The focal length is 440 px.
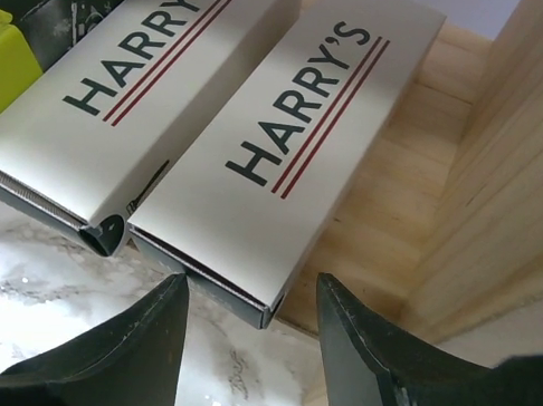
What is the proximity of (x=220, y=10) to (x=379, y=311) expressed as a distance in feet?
0.476

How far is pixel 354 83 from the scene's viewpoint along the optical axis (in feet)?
0.600

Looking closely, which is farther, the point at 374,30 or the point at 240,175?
the point at 374,30

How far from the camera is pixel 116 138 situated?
0.525ft

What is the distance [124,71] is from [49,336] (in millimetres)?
277

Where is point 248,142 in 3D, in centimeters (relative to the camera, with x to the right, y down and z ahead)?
(-0.8, -2.2, 16.4)

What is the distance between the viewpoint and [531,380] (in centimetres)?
3.3

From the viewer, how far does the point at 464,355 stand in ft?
0.368

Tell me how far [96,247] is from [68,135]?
0.137 feet

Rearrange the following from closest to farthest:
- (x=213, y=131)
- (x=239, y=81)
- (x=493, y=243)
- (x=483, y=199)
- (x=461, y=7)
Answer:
(x=493, y=243) → (x=483, y=199) → (x=213, y=131) → (x=239, y=81) → (x=461, y=7)

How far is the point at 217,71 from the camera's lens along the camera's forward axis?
18.2 centimetres

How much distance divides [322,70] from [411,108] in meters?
0.062

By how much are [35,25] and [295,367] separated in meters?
0.304

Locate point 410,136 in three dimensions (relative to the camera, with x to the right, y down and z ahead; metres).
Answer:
(0.067, -0.032, 0.214)

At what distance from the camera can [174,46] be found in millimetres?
184

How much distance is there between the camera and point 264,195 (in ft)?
0.502

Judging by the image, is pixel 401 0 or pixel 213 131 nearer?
pixel 213 131

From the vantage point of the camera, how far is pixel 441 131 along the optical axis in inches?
8.52

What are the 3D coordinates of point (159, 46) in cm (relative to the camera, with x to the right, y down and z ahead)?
(-4.6, -6.4, 18.3)

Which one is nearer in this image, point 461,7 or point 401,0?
point 401,0

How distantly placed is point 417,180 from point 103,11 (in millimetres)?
155

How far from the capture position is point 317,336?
0.539 ft

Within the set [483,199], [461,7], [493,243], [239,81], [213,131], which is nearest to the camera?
[493,243]
